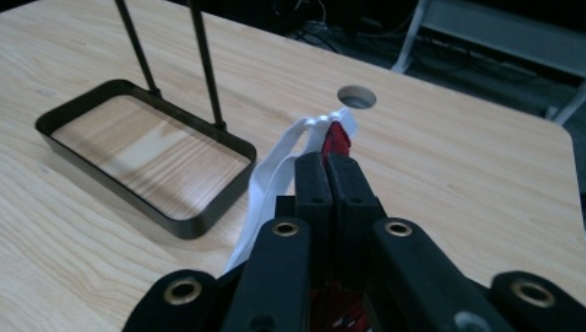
(1) Measured from the camera, is the stand near (206, 64) farther than pixel (497, 326)? True or false?
Solution: True.
(2) Is it more than 200 mm from the camera to pixel (62, 141)? True or false?
Solution: True.
(3) Less than 3500 mm between the lens and pixel (401, 41)? True or false?
Solution: True.
(4) I need to know if pixel (499, 70) is closer than 3000 mm to the camera. True or false?
Solution: True.
(5) Distance of pixel (465, 192) from the lens? I need it in millimetres. Tell me briefly.
Solution: The camera is separated from pixel (465, 192) by 304 mm.
(6) So how far is the stand near (206, 64) from pixel (190, 121)? I need it in millimetres. Tell me briefly.
Solution: The distance from the stand near (206, 64) to pixel (190, 121) is 91 mm.
(7) how far pixel (465, 192) from pixel (62, 141)
I need it in millimetres. Tell me briefly.
Solution: Pixel (465, 192) and pixel (62, 141) sit about 395 mm from each other.
(8) Find the distance between pixel (32, 312) and the camera. I need it in millimetres. Tell me briefly.
Solution: Pixel (32, 312) appears at a camera distance of 215 mm.
